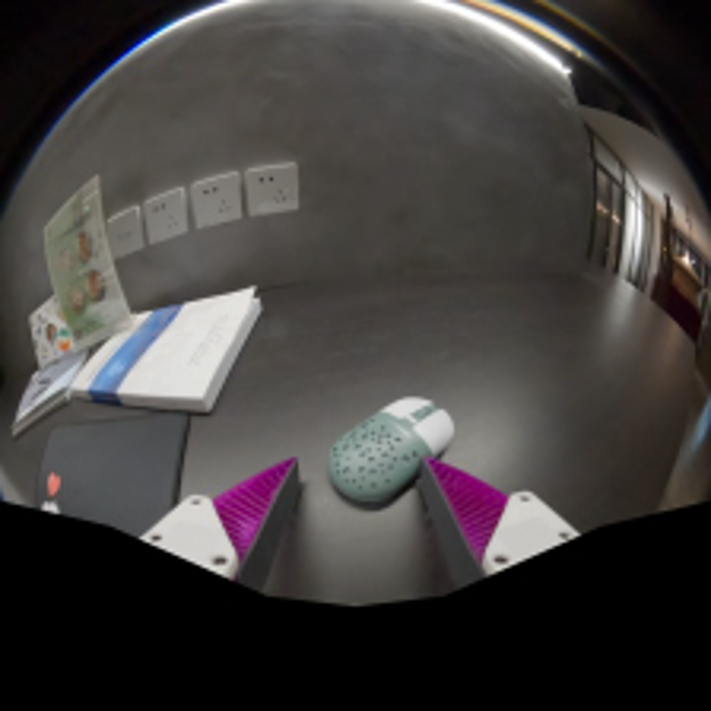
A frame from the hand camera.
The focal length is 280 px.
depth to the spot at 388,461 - 6.7 in.
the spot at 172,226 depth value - 14.7 in.
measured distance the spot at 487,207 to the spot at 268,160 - 18.1 in.
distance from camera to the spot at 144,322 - 14.7 in.
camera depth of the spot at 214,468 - 7.7 in.
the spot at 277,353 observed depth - 13.0 in.
